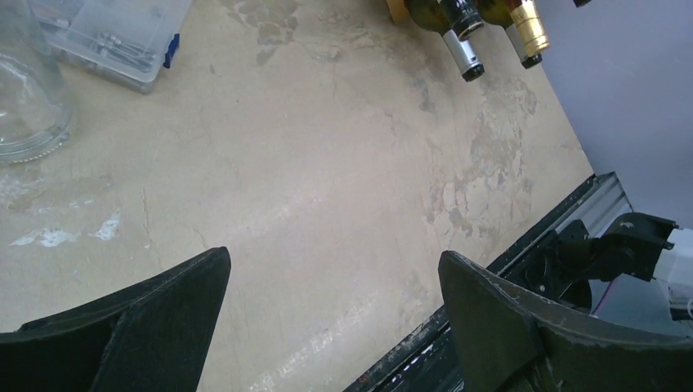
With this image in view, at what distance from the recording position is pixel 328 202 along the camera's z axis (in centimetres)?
41.2

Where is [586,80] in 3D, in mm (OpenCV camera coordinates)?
(477, -237, 707)

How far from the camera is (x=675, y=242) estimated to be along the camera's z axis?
1.420ft

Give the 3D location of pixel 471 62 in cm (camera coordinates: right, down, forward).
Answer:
(15.6, -17.4, 45.2)

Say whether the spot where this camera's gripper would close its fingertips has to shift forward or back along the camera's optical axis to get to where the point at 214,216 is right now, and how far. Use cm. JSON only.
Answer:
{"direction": "forward", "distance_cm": 20.0}

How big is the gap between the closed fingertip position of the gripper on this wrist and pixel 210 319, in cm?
5.3

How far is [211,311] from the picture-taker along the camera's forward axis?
0.419 feet

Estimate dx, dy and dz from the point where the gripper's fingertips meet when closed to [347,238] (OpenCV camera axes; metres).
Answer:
(0.003, 0.024, 0.264)

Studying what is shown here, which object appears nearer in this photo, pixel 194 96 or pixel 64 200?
pixel 64 200

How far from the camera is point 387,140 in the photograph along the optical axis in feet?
1.559

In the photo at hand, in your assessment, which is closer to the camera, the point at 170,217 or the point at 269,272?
the point at 170,217

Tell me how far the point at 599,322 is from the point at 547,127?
69.0 centimetres

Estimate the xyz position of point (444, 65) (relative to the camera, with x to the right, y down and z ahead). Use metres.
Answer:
(0.150, -0.212, 0.565)

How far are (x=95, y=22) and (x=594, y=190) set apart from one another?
81.5cm

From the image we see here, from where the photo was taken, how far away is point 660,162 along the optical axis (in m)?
0.665

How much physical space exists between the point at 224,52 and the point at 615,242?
1.815ft

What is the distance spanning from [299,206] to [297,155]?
5.9 centimetres

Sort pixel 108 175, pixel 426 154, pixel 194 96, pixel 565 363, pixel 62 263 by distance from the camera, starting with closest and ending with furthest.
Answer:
pixel 565 363
pixel 62 263
pixel 108 175
pixel 194 96
pixel 426 154

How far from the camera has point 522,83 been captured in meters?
0.661

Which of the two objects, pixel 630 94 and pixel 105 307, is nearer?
pixel 105 307

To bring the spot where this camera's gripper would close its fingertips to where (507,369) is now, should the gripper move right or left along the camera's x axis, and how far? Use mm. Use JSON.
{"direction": "right", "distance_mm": 45}

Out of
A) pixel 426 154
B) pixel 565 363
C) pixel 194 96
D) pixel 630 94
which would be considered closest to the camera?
pixel 565 363

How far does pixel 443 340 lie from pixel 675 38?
2.078 ft

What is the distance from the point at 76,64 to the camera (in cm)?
31.4

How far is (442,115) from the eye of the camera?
536mm

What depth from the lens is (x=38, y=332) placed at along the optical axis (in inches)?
2.48

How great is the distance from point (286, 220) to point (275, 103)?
0.454 ft
